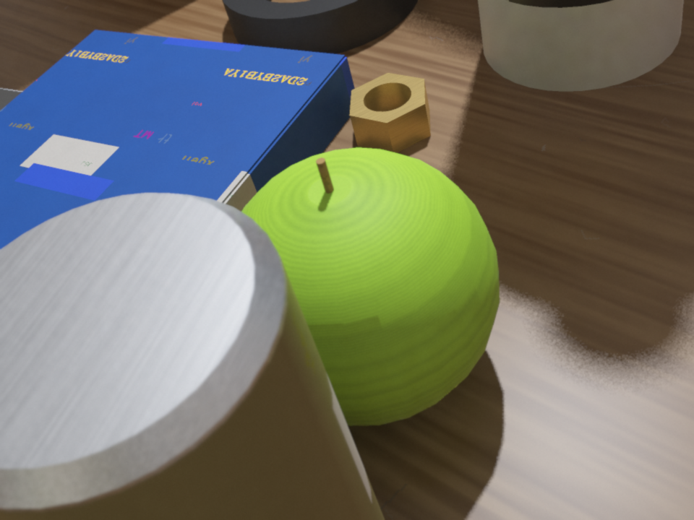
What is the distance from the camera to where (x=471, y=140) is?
33.5 cm

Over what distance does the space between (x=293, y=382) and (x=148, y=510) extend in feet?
0.099

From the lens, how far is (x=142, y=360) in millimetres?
121

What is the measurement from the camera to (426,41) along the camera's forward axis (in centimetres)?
39.7

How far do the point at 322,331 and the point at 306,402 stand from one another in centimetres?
6.3

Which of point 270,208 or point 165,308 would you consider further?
point 270,208

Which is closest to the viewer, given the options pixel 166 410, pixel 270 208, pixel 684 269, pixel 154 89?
pixel 166 410

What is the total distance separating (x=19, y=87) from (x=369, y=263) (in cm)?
33.8

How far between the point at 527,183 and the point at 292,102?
4.05 inches

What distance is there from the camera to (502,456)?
0.232 meters

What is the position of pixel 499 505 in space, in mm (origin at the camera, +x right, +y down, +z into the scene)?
(42, 68, 222)

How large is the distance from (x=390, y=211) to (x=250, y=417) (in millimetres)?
95

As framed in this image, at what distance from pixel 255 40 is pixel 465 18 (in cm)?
10.8

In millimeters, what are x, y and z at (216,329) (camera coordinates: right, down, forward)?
(-20, 11, 123)

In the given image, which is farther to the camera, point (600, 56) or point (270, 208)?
point (600, 56)

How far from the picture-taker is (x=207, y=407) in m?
0.115

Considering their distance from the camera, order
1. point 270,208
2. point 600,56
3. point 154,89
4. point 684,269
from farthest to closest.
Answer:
point 154,89 > point 600,56 > point 684,269 > point 270,208

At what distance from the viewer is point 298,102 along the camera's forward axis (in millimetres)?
334

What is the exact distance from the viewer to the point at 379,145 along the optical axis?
341mm

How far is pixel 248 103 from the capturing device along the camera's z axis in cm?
34.2

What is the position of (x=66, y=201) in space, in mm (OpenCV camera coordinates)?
(-113, -24, 322)

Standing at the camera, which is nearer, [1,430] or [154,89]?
[1,430]

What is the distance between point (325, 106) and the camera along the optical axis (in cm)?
34.6
